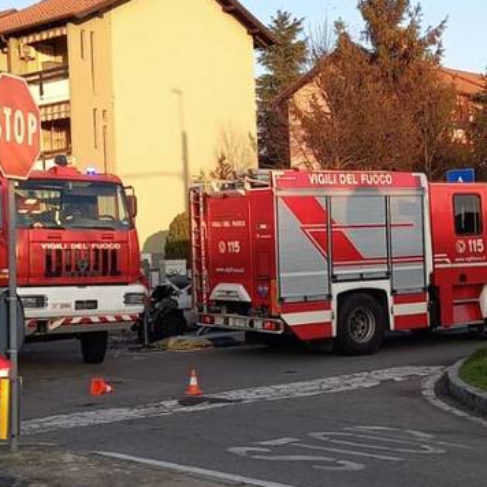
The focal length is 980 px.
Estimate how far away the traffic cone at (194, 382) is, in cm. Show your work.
Endpoints: (191, 369), (194, 396)
Real size ≈ 33.2 cm
Apparent size = √((194 − 191)² + (396 − 369)²) = 27 px
Depth = focal length × real size ÷ apparent size = 980 × 33.2 ÷ 27 = 1205.0 cm
